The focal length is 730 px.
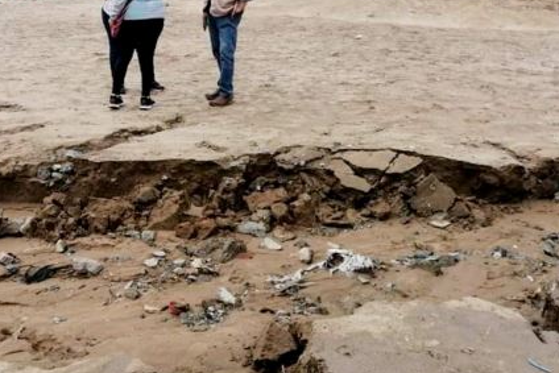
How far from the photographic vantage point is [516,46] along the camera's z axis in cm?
969

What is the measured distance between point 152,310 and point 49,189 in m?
1.42

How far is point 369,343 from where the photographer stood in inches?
110

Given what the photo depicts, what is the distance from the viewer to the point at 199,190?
4.36 m

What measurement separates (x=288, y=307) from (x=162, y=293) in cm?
62

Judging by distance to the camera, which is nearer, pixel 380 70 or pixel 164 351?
pixel 164 351

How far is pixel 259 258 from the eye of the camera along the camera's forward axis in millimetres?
3852

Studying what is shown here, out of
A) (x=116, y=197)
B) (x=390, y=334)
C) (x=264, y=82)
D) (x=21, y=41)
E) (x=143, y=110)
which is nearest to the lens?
(x=390, y=334)

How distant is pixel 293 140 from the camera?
4.74 meters

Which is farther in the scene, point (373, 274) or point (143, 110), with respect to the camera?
point (143, 110)

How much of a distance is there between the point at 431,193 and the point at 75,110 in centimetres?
276

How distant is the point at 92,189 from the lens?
435 centimetres

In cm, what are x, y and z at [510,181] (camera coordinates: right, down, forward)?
(141, -3, 447)

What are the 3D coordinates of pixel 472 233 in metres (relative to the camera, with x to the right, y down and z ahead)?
(1.08, 0.26, 4.12)

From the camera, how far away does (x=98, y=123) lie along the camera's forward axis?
5075 millimetres

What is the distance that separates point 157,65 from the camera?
302 inches

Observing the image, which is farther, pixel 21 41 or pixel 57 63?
pixel 21 41

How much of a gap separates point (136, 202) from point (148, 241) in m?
0.36

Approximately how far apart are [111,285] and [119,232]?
0.57 meters

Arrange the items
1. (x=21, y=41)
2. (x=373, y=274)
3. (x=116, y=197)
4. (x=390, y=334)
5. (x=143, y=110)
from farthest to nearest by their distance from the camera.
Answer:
(x=21, y=41) > (x=143, y=110) > (x=116, y=197) > (x=373, y=274) > (x=390, y=334)

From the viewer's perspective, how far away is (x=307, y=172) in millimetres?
4459

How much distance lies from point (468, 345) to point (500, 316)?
328 mm

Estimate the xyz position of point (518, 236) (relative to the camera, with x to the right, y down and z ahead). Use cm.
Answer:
(134, 28, 411)
